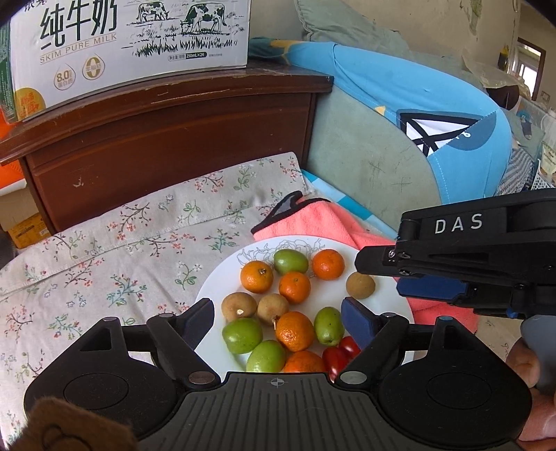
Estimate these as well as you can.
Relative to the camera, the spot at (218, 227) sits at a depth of 0.328 meters.
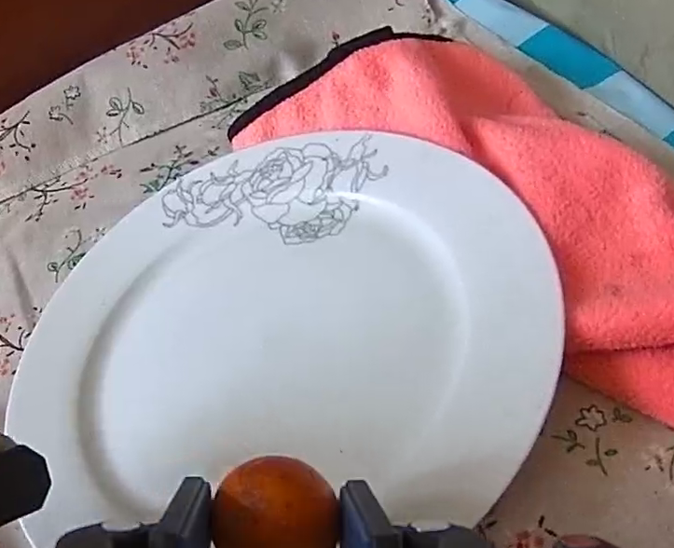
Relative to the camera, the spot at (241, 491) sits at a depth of 0.128 meters.
